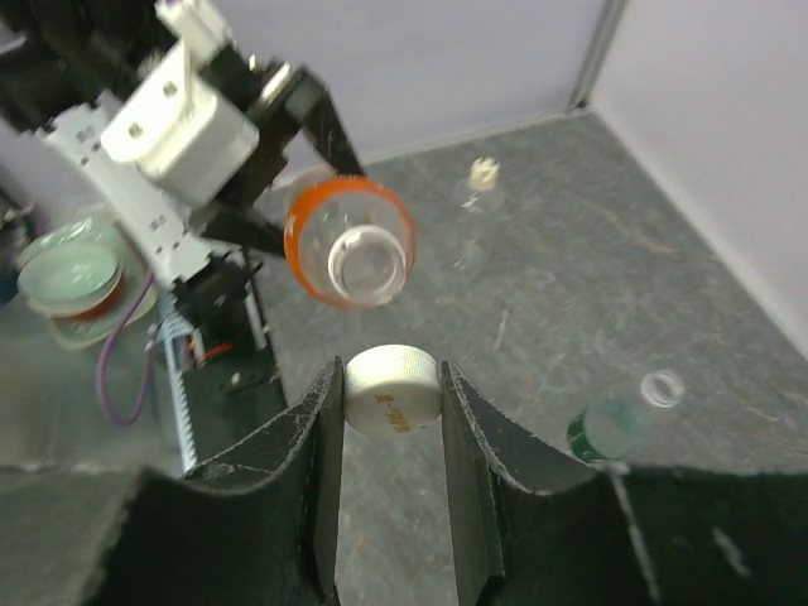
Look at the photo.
Work out how far the white cap @ <392, 379> is from the camera's viewpoint.
=> ~13.0 centimetres.
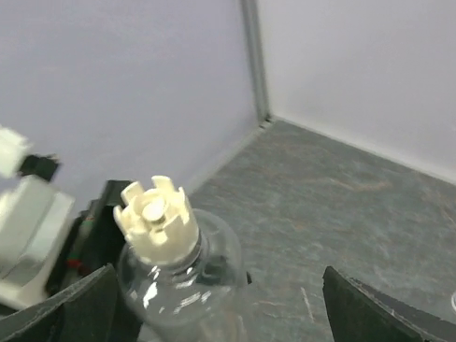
Work out how far the bottle @ <181, 269> is from the camera's viewpoint.
=> ~16.7 centimetres.
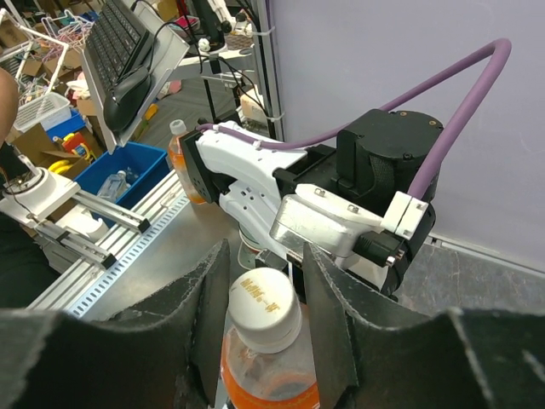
Work out how far the white cap @ <264, 310> is from the camera's viewpoint.
=> ~13.3 centimetres.
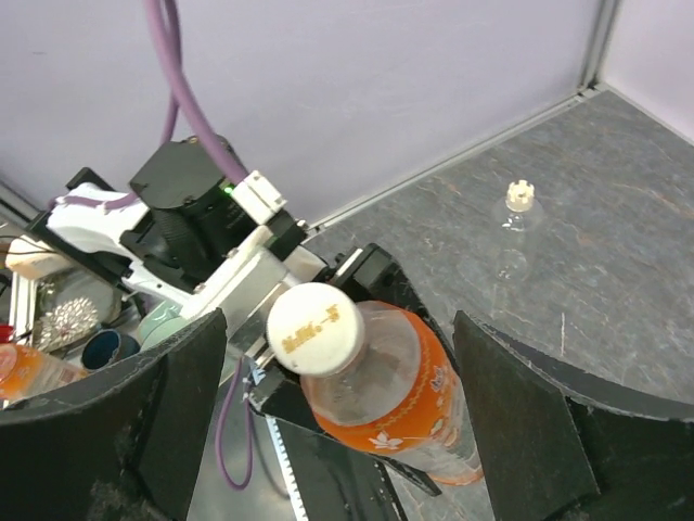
Work out how far the orange bottle @ <382, 388> is from the camera's viewpoint.
=> ~15.1 centimetres.
